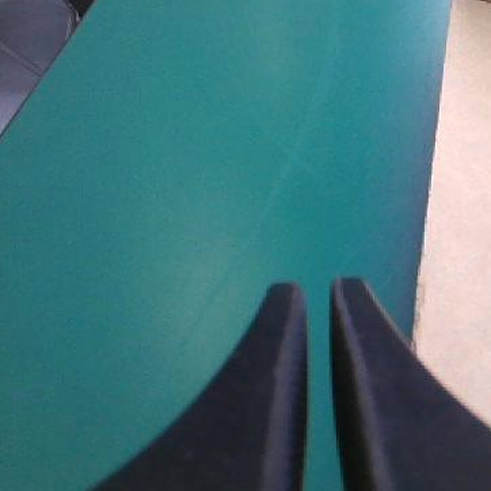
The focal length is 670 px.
Measured at the fingertips, my distance to the teal-green cover @ x=225, y=136 is 261 millimetres.
